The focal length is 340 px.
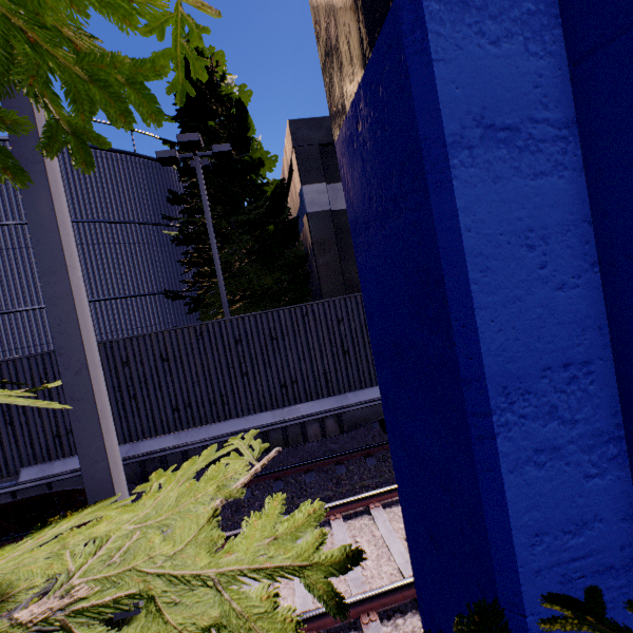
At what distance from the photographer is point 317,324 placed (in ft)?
27.2

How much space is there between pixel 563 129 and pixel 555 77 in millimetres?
159

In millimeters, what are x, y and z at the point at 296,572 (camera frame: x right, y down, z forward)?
(-74, 996, 1324)

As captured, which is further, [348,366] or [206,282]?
[206,282]

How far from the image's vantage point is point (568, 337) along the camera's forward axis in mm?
1039

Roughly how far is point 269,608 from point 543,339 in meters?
1.33

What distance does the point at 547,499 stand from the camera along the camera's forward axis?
1035mm

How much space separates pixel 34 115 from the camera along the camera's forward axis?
2218 mm

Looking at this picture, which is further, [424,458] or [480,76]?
[424,458]

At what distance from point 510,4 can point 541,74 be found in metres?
0.22

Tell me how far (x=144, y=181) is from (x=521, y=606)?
58.1 ft

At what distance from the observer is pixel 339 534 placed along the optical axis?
19.3 feet

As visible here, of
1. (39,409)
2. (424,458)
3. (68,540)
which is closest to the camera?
(424,458)

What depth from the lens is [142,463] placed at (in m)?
7.69

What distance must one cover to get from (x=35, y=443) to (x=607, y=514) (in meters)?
9.81

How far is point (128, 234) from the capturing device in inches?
565

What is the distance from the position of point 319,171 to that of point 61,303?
12.0 metres

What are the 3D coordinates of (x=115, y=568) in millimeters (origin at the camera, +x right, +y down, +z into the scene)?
(-829, 1040, 1422)

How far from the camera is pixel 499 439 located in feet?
3.31

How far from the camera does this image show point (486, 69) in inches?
38.8

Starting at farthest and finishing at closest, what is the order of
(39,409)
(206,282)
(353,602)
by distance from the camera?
(206,282)
(39,409)
(353,602)

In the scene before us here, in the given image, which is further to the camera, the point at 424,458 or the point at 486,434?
the point at 424,458

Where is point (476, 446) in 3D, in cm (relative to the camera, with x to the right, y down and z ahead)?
(50, 41, 104)
